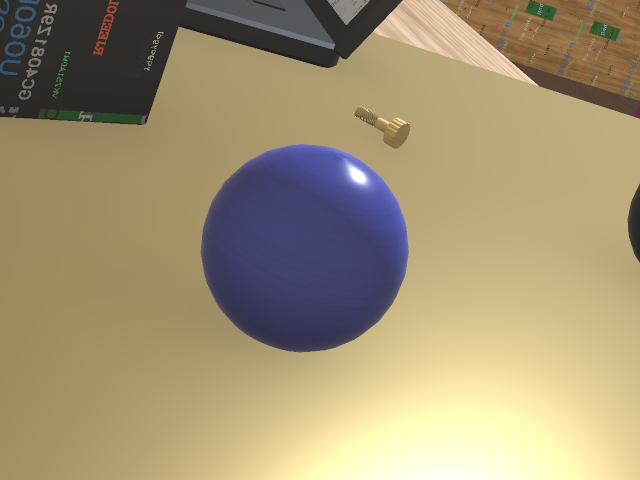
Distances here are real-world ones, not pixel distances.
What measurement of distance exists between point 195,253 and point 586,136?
356 millimetres

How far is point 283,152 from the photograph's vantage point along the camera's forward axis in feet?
1.328

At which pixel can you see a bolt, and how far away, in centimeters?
(390, 131), 62.4 centimeters

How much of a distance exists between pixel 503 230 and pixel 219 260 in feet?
0.686

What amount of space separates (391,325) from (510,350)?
0.138ft

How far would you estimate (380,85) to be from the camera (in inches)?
28.08

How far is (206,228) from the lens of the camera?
407 millimetres

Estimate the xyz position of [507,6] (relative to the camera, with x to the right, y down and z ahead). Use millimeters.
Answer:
(483, -602, 3912)

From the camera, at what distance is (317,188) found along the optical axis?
0.392m

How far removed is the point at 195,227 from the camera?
478 mm

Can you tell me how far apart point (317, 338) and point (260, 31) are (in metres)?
0.314

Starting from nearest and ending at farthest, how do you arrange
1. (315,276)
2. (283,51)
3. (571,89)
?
(315,276), (283,51), (571,89)

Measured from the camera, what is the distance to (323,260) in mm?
388

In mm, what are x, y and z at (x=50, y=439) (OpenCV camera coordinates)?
(-60, 44, 338)

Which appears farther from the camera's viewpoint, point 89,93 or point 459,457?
point 89,93

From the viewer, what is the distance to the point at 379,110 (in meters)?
0.674

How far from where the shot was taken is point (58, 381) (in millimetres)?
362
